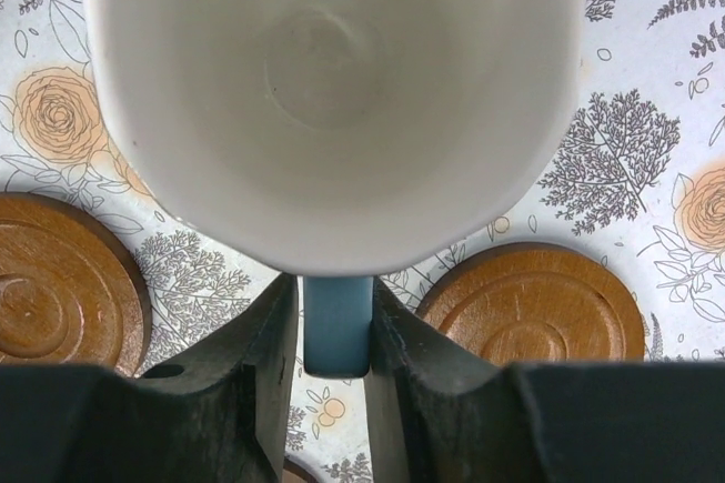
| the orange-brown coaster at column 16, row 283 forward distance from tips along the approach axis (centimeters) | 3.1 |
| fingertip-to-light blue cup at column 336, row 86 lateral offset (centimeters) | right: 0.2 |
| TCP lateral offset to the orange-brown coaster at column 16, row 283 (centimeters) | left: 13.6 |
